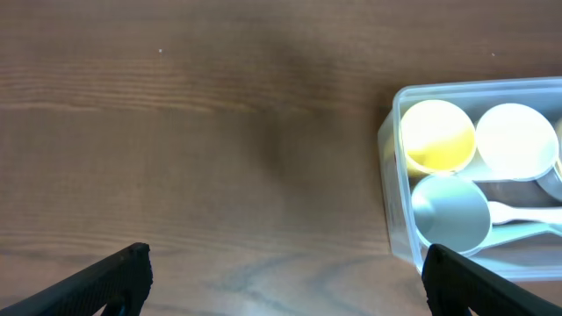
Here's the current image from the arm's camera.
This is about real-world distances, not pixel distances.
distance from point <118, 67> to point <118, 227> is roughly twenty-three centimetres
A string stretched from point <5, 121> to point <192, 119> would measure twenty-six centimetres.
From the look of it, point <118, 67> is forty-one centimetres from the camera.
The camera's distance to point <118, 227> is greater than its distance to point <439, 172> by eight centimetres.
From where the picture was taken, point <111, 51> is about forty-two centimetres away.
Between point <5, 121> and point <499, 212>, the nearer to the camera turns out to be point <499, 212>.
Measured from the camera, point <192, 119> is thirty-nine centimetres away.
